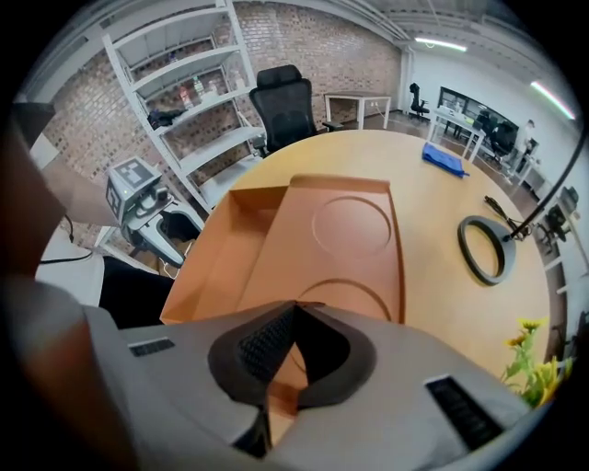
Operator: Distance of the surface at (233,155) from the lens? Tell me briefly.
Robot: Approximately 5.7 feet.
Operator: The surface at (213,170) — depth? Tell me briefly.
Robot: About 5.6 feet from the camera.
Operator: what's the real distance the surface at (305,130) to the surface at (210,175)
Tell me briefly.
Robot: ~4.8 feet
